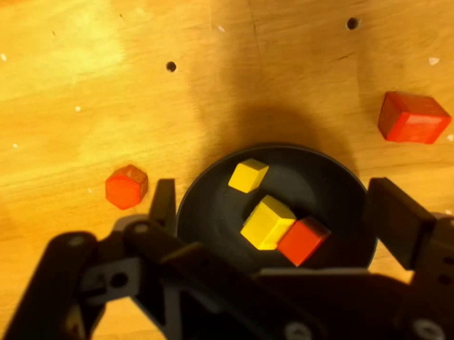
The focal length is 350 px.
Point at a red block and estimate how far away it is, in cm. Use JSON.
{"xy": [300, 242], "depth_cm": 31.7}
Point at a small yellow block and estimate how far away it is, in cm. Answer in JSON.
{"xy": [248, 178], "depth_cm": 31.3}
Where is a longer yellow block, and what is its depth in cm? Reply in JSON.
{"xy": [266, 225], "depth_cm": 31.8}
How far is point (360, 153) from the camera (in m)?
0.33
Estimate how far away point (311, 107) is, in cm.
31.7
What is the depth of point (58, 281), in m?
0.09
